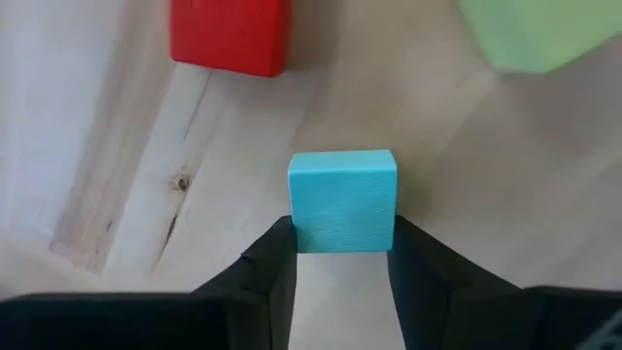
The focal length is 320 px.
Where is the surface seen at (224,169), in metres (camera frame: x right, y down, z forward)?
(-0.030, -0.003, 0.105)

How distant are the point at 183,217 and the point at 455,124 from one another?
0.096 metres

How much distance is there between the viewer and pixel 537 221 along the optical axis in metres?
0.098

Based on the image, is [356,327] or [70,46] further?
[356,327]

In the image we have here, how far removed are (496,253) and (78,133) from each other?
0.147 meters

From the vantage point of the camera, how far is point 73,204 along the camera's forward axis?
0.119 metres

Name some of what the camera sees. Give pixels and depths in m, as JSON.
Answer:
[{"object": "yellow-green cube", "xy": [544, 35], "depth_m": 0.057}, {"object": "red cube", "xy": [230, 36], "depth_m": 0.076}, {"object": "small teal cube", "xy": [342, 202], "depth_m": 0.088}]

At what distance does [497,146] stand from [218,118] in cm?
8.4

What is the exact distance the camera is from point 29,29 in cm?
9.5

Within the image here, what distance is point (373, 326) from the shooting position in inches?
4.88

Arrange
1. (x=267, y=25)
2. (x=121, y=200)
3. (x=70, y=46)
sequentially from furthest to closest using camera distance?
(x=121, y=200), (x=70, y=46), (x=267, y=25)

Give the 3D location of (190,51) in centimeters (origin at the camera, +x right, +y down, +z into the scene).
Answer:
(-3.1, -3.1, 7.8)

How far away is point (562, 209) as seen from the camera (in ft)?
0.315

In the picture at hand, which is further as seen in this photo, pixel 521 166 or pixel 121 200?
pixel 121 200

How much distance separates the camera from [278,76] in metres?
0.091

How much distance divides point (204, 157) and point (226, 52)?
0.129ft

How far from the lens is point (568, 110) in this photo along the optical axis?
0.279 feet

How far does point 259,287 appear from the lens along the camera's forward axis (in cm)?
6.1
